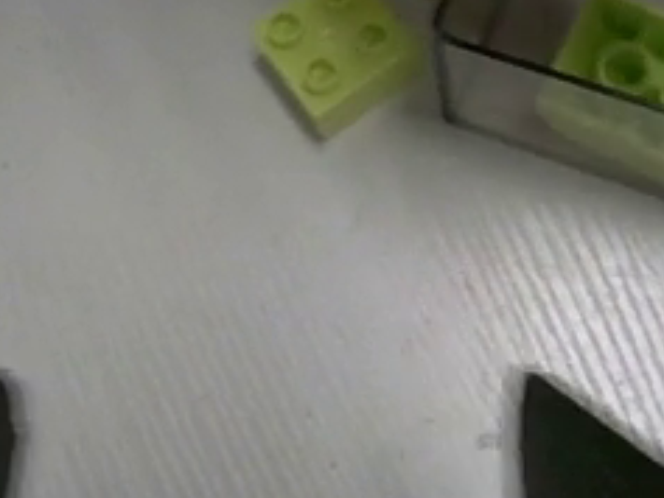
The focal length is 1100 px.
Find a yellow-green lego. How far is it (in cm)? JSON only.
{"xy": [332, 43], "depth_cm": 28.0}
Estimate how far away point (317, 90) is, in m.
0.275
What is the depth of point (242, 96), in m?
0.301
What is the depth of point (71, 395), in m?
0.291
